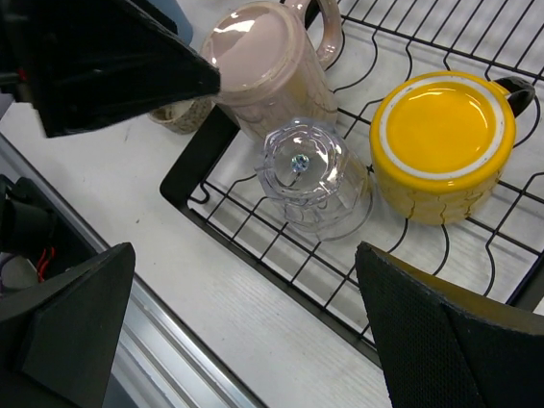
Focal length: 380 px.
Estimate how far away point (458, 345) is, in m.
0.076
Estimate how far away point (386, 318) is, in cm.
11.5
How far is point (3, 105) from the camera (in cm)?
64.6
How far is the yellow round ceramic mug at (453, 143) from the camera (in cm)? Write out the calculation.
Actual size ~ 8.0 cm
Edges: (377, 111), (504, 165)
Size in pixels = sqrt((504 - 377)**2 + (165 - 111)**2) = 138 px
Depth = focal length * actual size / size in pixels = 380 * 8.0 / 138 = 22.0 cm
